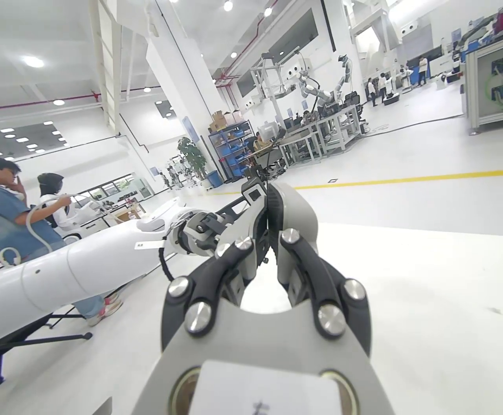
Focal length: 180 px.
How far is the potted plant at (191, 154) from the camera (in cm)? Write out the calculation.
Real size ≈ 135.6 cm
Edge pixels: (180, 138), (206, 175)
Size in the image = √((206 − 180)² + (175 − 138)²) = 45 px
Distance = focal length × real size ÷ size in the image = 180 × 135.6 ÷ 45 = 542.4 cm
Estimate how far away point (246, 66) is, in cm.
658.2
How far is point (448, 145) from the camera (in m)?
2.228
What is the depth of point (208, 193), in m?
5.165
